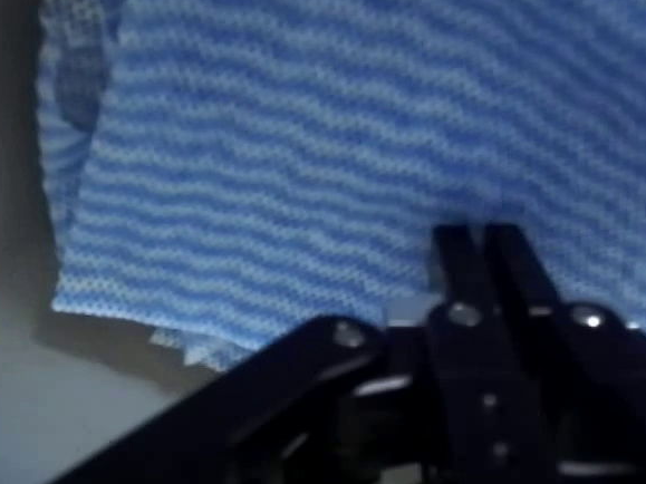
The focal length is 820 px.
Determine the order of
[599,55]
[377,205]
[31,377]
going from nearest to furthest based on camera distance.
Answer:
[599,55] → [377,205] → [31,377]

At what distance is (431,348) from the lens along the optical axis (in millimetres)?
119

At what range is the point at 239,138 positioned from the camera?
15.6 cm

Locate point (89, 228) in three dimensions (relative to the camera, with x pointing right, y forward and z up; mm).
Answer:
(-47, 165, 3)

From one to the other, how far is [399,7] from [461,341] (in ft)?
0.194

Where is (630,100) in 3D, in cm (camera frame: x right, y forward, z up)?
(5.4, 14.3, 2.5)

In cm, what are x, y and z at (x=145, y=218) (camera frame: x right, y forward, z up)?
(-3.6, 16.5, 0.5)

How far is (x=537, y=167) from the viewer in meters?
0.154

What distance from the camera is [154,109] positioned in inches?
5.95

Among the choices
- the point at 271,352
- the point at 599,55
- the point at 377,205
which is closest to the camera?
the point at 271,352

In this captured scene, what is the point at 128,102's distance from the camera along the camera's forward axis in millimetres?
150

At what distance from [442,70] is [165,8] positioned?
0.050m

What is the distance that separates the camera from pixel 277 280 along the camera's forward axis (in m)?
0.172

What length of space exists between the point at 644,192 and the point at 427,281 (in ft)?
0.146

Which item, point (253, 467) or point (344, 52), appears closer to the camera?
point (253, 467)

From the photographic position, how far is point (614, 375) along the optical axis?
4.24 inches

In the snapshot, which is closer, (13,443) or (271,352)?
(271,352)

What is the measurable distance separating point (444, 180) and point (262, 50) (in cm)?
4.2

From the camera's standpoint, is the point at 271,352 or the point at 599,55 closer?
the point at 271,352

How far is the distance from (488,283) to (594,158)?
0.110 feet

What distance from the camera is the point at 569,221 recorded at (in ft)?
0.520

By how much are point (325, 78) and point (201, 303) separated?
0.058 metres

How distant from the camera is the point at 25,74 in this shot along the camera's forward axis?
15.1 cm
